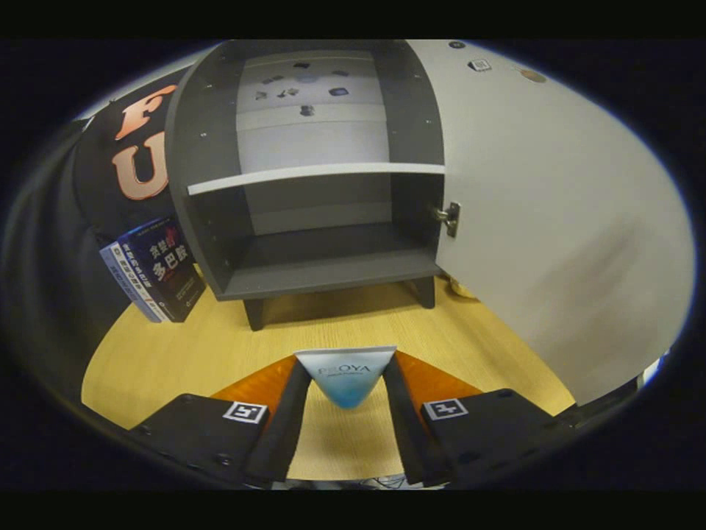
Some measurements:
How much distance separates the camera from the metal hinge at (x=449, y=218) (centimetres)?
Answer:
It's 33.7 centimetres away.
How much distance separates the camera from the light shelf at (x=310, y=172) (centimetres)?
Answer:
It's 28.9 centimetres away.
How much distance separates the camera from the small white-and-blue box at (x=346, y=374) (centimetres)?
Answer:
It's 13.0 centimetres away.
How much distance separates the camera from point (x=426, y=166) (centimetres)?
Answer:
It's 32.0 centimetres away.
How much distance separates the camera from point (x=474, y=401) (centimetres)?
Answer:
It's 7.1 centimetres away.
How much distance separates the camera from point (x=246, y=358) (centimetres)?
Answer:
It's 36.0 centimetres away.
